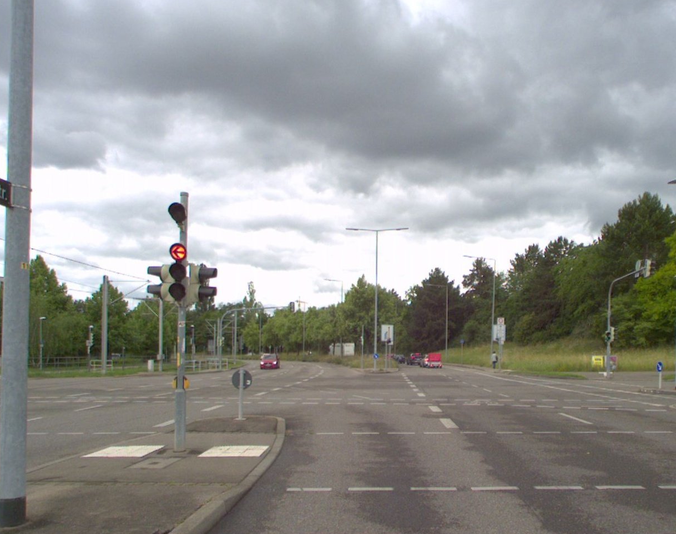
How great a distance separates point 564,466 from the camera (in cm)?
647

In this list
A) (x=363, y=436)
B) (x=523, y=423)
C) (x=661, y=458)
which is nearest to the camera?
(x=661, y=458)

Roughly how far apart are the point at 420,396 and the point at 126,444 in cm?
1124

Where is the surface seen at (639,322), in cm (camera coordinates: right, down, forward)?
(2712, 487, 4595)

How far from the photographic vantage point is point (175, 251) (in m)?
8.22

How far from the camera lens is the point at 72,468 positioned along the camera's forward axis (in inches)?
273

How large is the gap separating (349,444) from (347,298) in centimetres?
6426

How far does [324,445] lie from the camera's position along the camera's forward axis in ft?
28.1

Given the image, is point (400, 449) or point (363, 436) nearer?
point (400, 449)

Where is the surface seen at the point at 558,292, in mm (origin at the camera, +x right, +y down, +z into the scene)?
(28472, 3277, 67255)

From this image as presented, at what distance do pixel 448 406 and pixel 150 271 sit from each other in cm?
929

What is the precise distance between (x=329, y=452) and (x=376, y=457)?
36.8 inches

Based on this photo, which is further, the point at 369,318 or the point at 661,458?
the point at 369,318

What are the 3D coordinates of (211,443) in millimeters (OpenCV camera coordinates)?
(-2050, 2877, 8737)

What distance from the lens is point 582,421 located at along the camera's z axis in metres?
10.8

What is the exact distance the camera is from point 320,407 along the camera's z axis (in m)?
14.7

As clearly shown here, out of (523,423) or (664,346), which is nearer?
(523,423)

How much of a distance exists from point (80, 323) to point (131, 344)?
27.9ft

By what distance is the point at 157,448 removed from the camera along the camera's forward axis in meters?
8.45

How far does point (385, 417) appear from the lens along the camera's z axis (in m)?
11.9

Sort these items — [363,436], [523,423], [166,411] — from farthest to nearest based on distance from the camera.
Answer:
[166,411], [523,423], [363,436]

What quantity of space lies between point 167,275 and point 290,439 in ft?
11.1

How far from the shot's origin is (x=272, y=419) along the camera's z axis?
11.1 m
